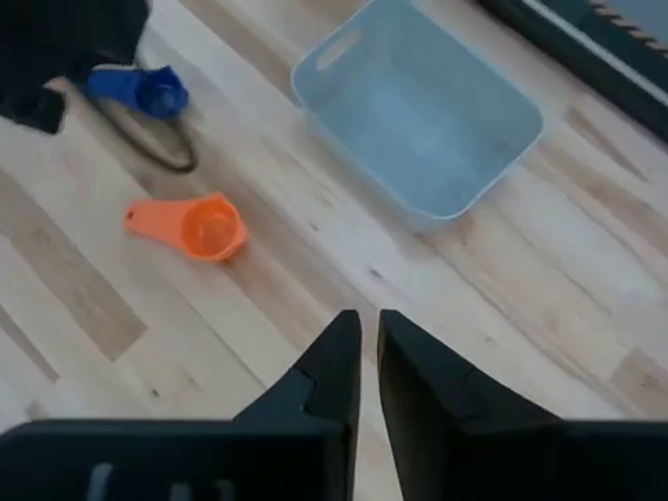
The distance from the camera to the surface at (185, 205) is 0.433 meters.
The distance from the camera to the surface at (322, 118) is 0.470 meters.
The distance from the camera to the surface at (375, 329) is 0.422 meters.
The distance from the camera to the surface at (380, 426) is 0.399 meters.
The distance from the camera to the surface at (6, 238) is 0.457 meters.
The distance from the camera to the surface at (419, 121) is 0.471 meters.
